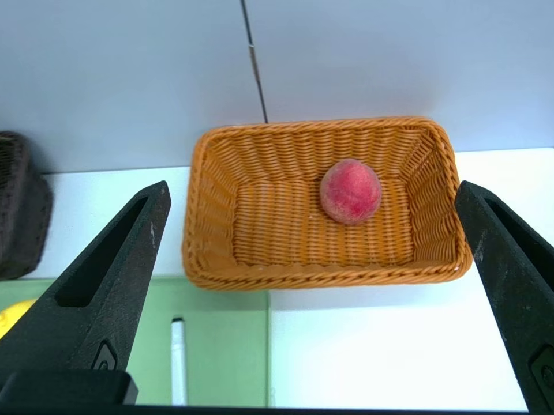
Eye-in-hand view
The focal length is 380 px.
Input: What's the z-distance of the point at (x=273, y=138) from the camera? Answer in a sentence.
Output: The point at (x=273, y=138) is at a depth of 46.1 cm.
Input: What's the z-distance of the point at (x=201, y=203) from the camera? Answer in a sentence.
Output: The point at (x=201, y=203) is at a depth of 43.0 cm.
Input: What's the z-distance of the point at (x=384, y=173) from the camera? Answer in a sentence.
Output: The point at (x=384, y=173) is at a depth of 49.1 cm.
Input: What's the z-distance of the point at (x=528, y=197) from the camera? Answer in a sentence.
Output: The point at (x=528, y=197) is at a depth of 47.8 cm.
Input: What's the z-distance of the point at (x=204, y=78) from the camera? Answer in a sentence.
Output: The point at (x=204, y=78) is at a depth of 39.1 cm.
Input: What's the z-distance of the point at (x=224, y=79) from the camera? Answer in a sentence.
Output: The point at (x=224, y=79) is at a depth of 39.2 cm.
